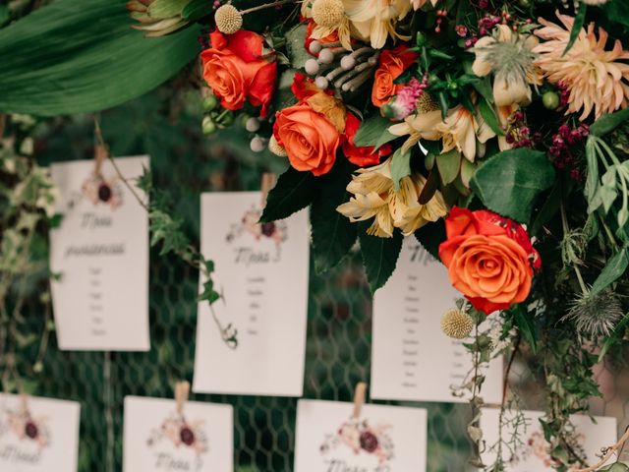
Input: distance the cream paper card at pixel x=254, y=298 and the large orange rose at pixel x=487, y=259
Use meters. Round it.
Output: Roughly 0.37 m.
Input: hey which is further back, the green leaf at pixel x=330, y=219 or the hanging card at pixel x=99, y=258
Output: The hanging card.
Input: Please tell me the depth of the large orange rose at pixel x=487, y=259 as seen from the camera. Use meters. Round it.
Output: Roughly 0.88 m.
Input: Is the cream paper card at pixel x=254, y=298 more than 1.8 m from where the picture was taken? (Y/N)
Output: N.
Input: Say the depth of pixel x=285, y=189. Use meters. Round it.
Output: Roughly 1.01 m.
